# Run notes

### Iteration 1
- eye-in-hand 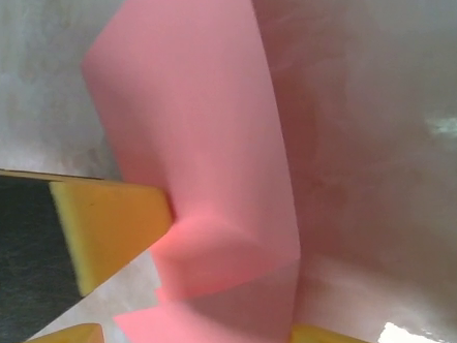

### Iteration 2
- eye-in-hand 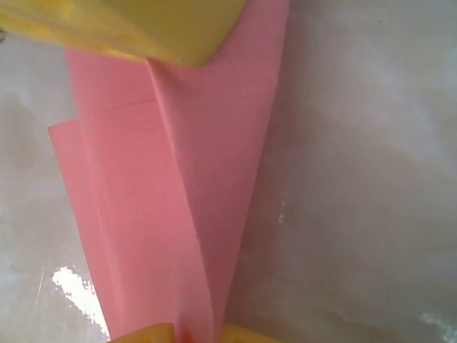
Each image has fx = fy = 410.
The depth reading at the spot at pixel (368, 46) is 3.8 inches.
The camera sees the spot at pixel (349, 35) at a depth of 3.9 inches.
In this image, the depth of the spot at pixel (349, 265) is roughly 3.6 inches.
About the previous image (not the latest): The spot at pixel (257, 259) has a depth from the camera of 5.2 inches.
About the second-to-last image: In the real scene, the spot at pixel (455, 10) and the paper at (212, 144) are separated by 3.0 inches, point to point.
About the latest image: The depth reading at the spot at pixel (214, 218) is 3.2 inches.
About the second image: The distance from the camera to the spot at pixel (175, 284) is 3.7 inches.
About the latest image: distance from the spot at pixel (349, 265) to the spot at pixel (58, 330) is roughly 3.1 inches
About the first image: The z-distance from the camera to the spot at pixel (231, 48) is 5.1 inches.
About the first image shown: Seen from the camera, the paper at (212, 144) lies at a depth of 5.5 inches.
